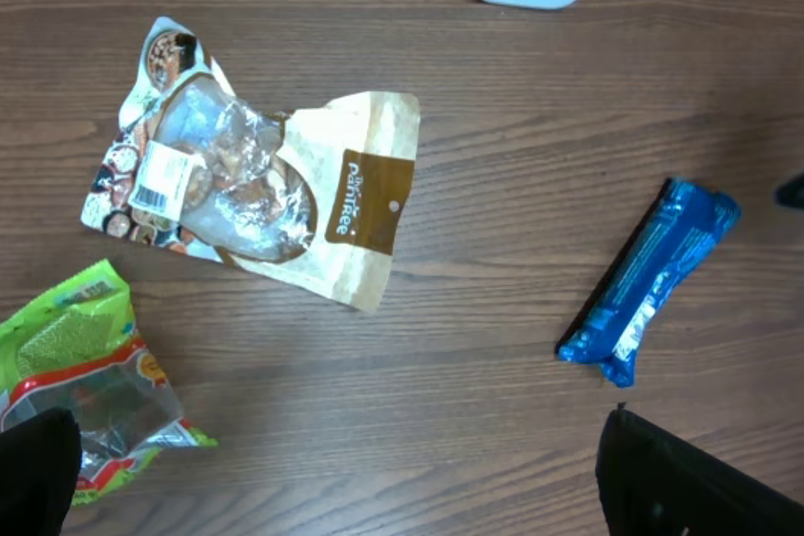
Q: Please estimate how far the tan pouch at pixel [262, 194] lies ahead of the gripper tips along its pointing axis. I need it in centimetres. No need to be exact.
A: 27cm
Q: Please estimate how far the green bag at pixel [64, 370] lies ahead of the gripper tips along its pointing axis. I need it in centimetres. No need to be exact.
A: 17cm
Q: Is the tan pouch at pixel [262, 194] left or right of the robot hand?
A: left
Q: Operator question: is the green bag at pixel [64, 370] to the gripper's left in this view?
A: yep
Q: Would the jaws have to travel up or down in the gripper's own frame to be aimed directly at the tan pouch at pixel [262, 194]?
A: down
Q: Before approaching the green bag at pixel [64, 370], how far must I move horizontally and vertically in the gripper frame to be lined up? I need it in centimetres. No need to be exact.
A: left: 17cm; down: 12cm
